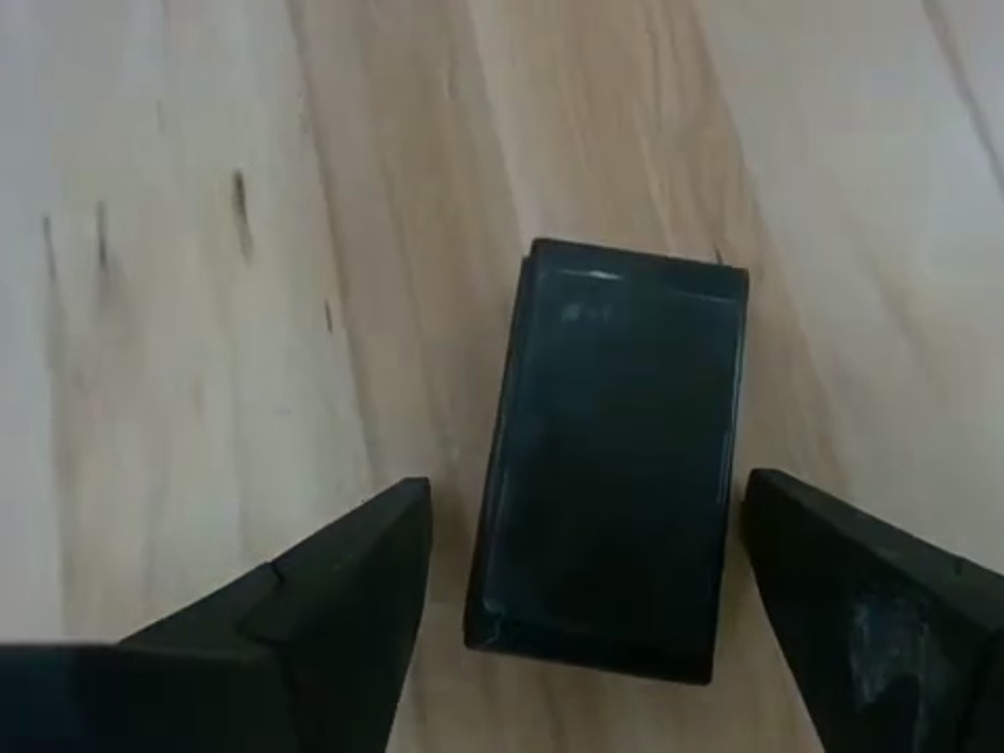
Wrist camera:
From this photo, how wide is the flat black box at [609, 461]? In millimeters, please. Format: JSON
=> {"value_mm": 33}
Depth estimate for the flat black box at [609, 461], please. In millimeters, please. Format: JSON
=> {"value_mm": 95}
